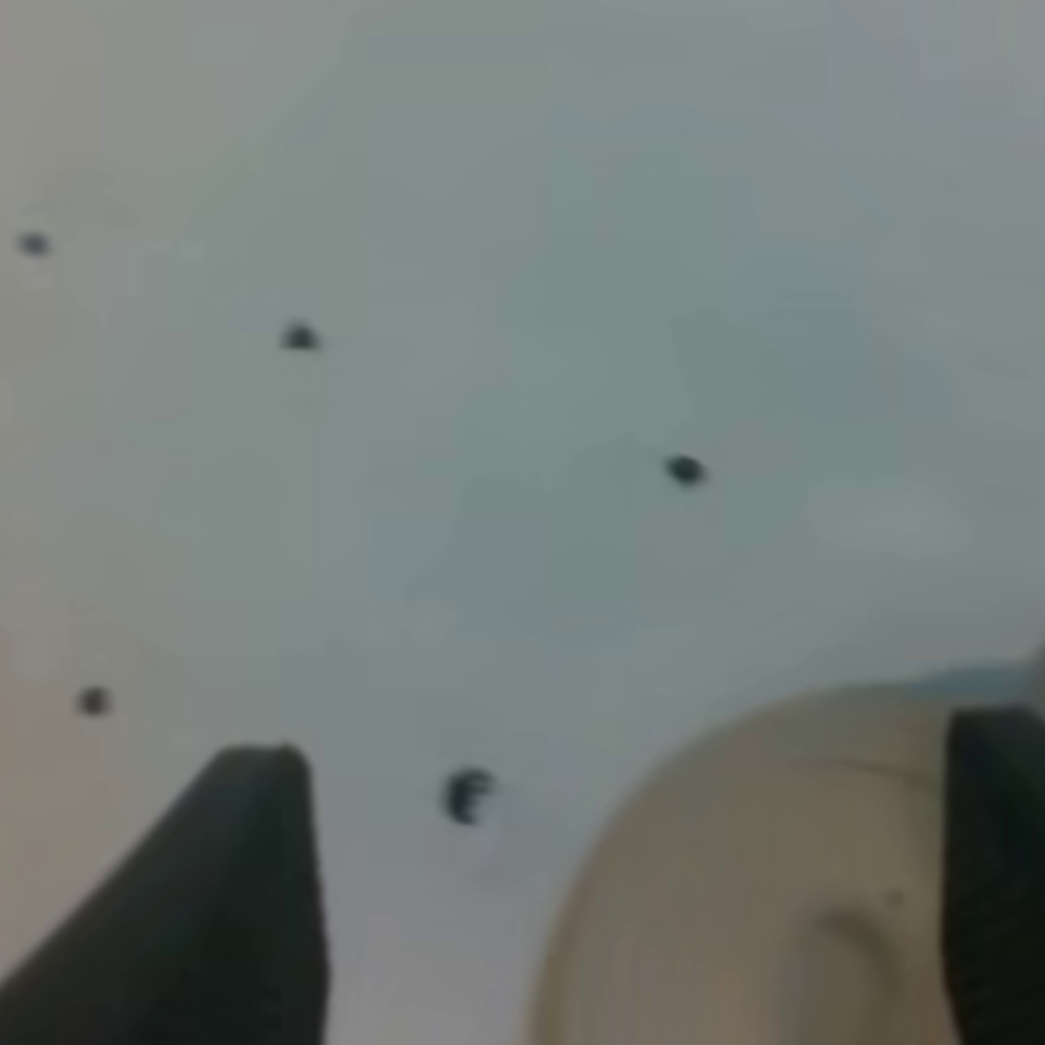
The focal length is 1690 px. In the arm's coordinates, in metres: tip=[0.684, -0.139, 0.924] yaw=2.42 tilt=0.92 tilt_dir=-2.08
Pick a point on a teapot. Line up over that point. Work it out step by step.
Teapot: pixel (770, 904)
Going straight down, the gripper lands at: (770, 1013)
Error right in the image ≈ 0.002 m
Error up in the image ≈ 0.013 m
Image right, in the arm's axes = (cos(yaw), sin(yaw)) = (cos(2.42), sin(2.42)) = (-0.751, 0.661)
Image up, in the arm's axes = (-sin(yaw), cos(yaw)) = (-0.661, -0.751)
Move = error right * image right + error up * image up = 0.002 * (-0.751, 0.661) + 0.013 * (-0.661, -0.751) = (-0.010, -0.008) m
Goal = tip + move = (0.684, -0.139) + (-0.010, -0.008) = (0.674, -0.147) m
Distance to move = sqrt((-0.010)^2 + (-0.008)^2) = 0.013 m
Lined up to begin with (within 0.02 m)? 0.013 < 0.02, so yes
